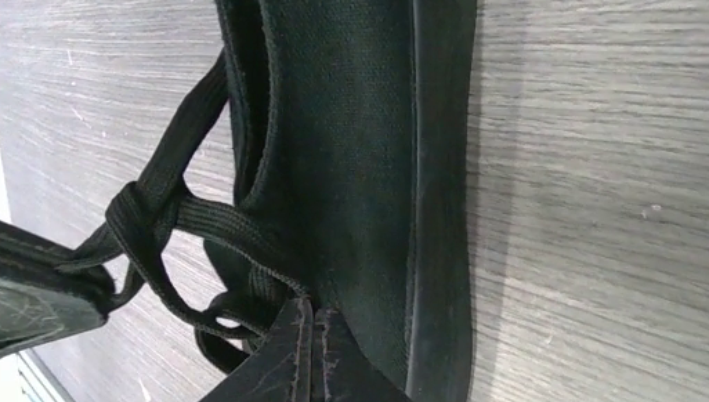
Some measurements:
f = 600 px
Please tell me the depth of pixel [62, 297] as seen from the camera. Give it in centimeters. About 15.6 centimeters.
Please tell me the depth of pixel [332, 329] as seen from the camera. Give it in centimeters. About 12.1 centimeters.
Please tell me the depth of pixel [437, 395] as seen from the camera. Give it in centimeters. About 18.7 centimeters.
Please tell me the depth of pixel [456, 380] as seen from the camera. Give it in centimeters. About 19.2 centimeters.
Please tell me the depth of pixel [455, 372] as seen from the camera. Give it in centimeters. About 19.1 centimeters.
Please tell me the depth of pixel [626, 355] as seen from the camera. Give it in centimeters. About 15.8 centimeters.
